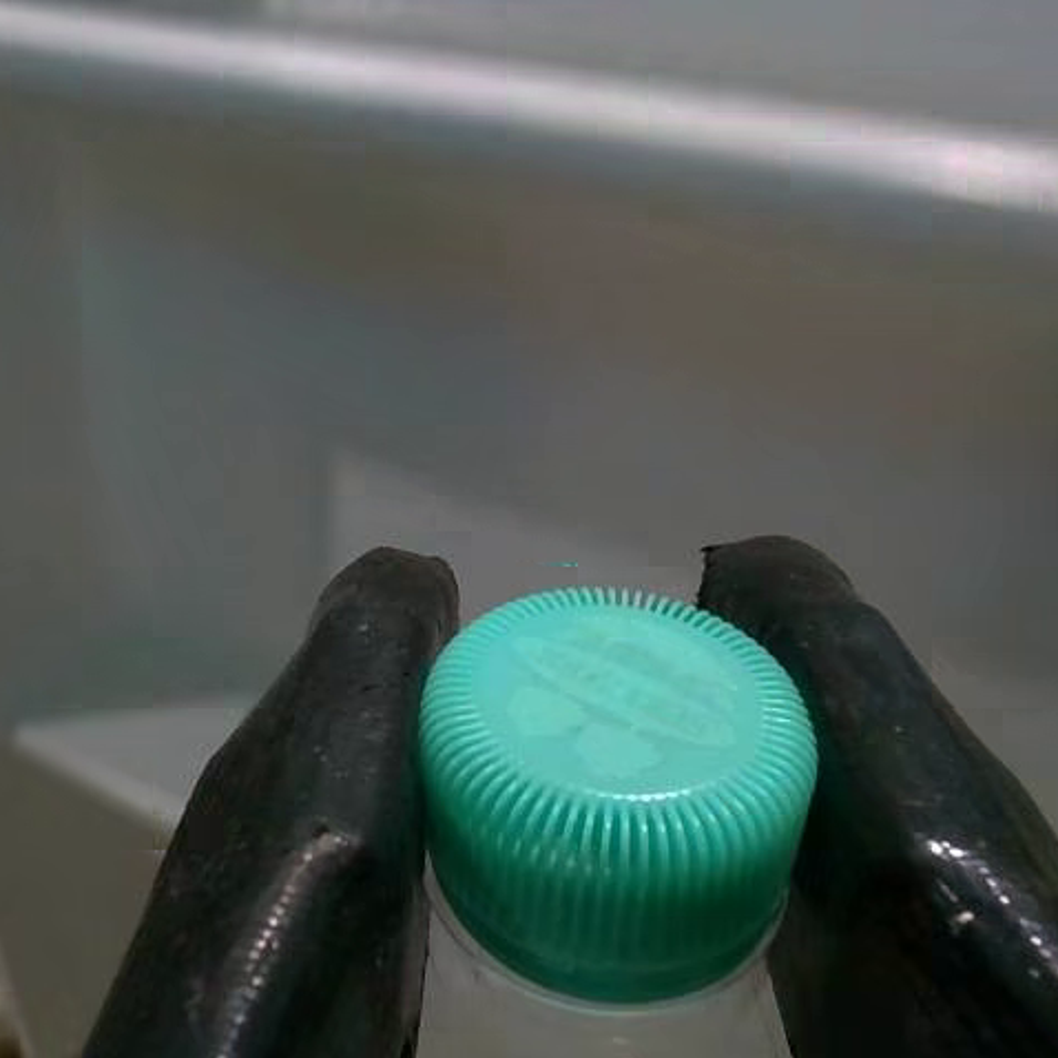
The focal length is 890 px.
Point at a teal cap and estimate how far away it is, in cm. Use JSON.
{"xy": [616, 786], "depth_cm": 6.0}
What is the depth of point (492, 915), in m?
0.06
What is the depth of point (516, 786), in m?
0.06
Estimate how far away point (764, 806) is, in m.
0.06
